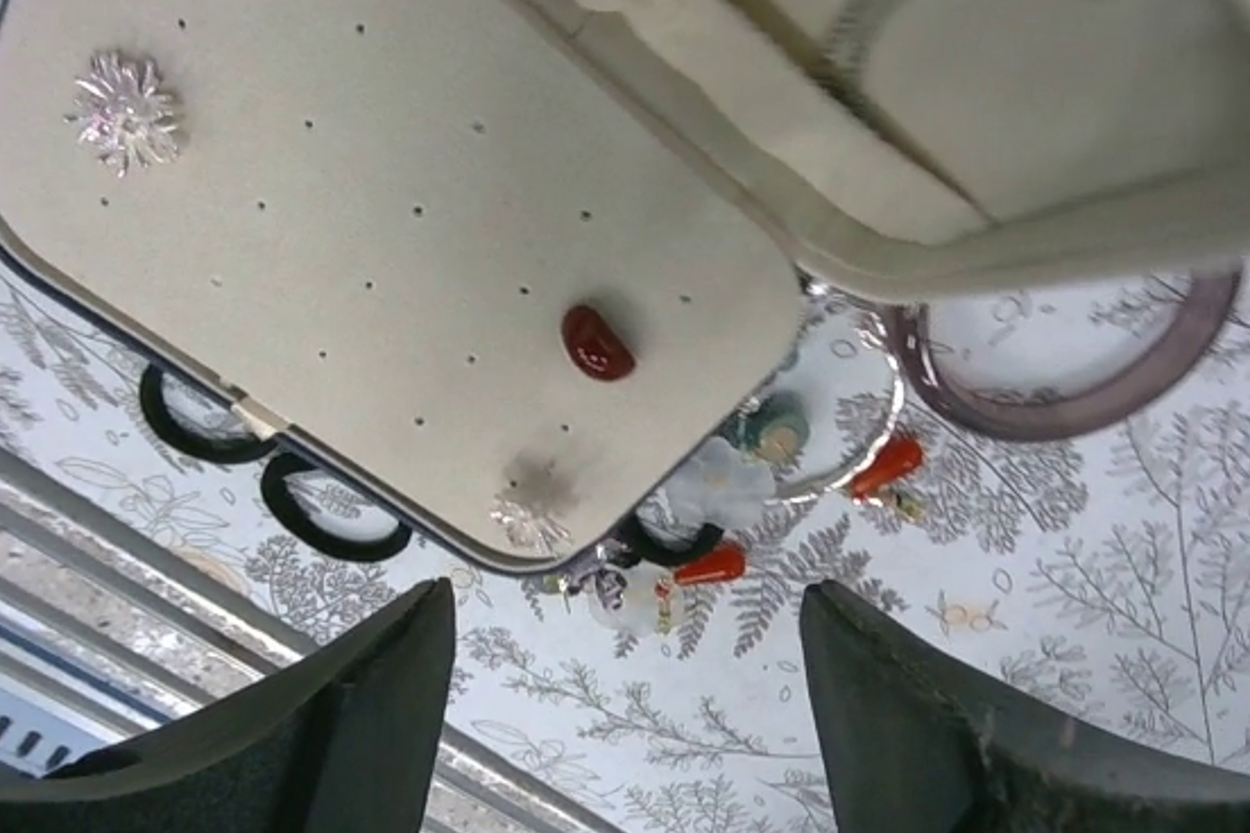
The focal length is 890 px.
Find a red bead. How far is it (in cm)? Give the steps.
Position in the image: (603, 356)
Edges: (567, 314), (619, 378)
Size in pixels = sqrt((619 - 567)**2 + (378 - 314)**2) = 82 px
Actual size ~ 1.7 cm
Distance from the camera = focal length * actual size / size in pixels = 890 * 1.7 / 82 = 18.5 cm
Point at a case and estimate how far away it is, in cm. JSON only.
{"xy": [451, 136], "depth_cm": 16.5}
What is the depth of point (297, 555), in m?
0.268
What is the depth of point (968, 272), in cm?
14.4
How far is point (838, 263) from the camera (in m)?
0.170
